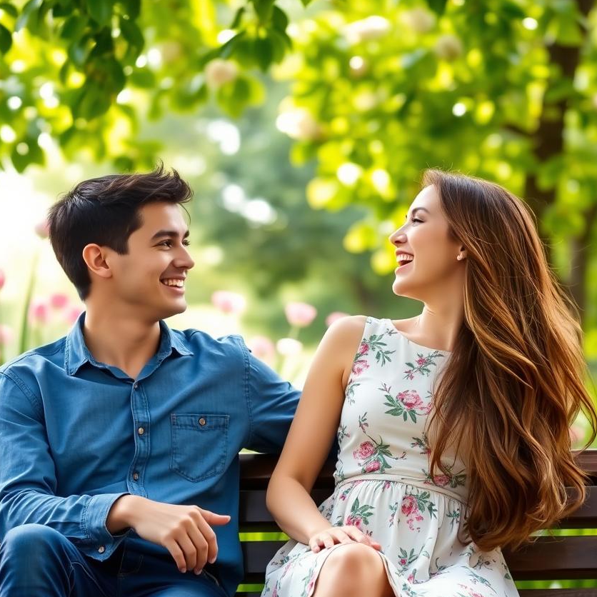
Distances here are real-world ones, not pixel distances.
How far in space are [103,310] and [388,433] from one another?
860mm

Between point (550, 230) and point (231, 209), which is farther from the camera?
point (231, 209)

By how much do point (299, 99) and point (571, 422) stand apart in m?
3.65

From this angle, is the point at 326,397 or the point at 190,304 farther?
the point at 190,304

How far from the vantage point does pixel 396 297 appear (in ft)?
64.9

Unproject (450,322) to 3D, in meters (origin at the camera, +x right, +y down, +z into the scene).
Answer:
(0.43, 0.07, 2.97)

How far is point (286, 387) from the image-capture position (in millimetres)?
2997

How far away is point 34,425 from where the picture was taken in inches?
107

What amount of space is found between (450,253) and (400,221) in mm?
3514

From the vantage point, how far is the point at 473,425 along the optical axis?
2.73 meters

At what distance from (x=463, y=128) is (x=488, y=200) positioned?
268 centimetres

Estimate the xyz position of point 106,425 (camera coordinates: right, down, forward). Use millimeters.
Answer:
(-504, 332, 2783)

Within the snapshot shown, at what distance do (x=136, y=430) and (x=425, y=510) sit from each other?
778 mm

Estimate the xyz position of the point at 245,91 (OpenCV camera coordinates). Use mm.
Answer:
(-251, -974, 5030)

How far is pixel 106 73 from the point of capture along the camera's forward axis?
3904 millimetres

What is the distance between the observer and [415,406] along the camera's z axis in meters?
2.80

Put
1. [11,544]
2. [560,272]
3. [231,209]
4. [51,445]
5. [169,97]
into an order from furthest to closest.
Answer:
1. [231,209]
2. [169,97]
3. [560,272]
4. [51,445]
5. [11,544]

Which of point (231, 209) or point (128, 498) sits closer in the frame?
point (128, 498)

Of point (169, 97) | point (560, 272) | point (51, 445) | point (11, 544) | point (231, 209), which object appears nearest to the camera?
point (11, 544)

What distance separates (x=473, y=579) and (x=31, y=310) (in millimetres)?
2688

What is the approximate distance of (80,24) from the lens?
3623mm

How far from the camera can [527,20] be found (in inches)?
198

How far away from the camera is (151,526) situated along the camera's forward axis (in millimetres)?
2435
